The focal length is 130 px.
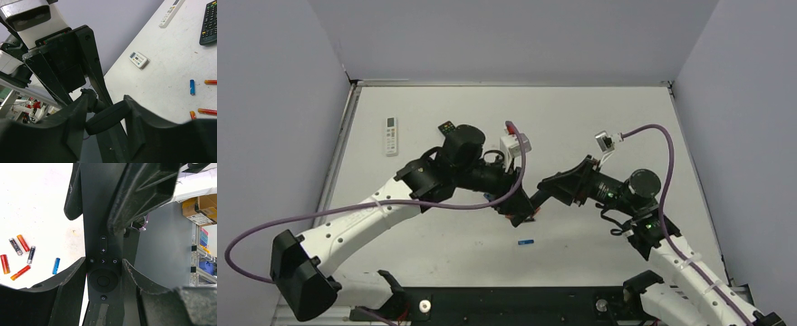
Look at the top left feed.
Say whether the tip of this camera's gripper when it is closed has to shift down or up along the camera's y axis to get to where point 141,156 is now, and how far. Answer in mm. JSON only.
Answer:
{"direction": "down", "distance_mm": 25}

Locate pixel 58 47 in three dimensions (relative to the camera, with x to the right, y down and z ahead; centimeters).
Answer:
(-6.3, -4.3, 17.2)

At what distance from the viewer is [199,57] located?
1.274 feet

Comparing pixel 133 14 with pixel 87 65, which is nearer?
pixel 87 65

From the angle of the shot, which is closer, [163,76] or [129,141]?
[129,141]

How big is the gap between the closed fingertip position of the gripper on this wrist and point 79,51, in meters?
0.08

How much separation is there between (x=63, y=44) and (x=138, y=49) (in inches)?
21.40

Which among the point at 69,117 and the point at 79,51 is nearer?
the point at 69,117

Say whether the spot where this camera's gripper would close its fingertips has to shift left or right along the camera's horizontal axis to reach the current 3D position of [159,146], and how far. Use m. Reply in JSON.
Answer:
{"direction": "right", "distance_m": 0.025}

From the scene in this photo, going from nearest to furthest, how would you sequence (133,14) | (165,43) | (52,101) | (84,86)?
1. (165,43)
2. (133,14)
3. (52,101)
4. (84,86)

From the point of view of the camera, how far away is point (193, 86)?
35.5 centimetres

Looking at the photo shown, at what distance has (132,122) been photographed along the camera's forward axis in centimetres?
10.0

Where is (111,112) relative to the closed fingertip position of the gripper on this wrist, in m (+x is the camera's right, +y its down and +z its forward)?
(0.006, 0.004, -0.052)

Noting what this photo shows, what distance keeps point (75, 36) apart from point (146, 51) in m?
0.49

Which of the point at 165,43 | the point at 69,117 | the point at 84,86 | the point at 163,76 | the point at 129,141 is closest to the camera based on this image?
the point at 69,117

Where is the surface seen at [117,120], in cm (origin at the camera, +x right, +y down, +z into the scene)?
(0.7, 2.8, 9.5)

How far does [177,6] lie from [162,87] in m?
0.38

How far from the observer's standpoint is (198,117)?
1.038ft

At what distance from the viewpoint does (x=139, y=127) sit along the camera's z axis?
0.08 metres

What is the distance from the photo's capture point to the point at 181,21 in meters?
0.52

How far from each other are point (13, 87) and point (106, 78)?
1.594ft

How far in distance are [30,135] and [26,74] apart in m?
0.49

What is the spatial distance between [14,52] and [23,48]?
30 mm

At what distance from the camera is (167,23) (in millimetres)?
574

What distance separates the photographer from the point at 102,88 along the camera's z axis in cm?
18.7

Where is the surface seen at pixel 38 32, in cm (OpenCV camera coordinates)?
(-8.4, -5.9, 16.1)

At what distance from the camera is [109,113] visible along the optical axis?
97 mm
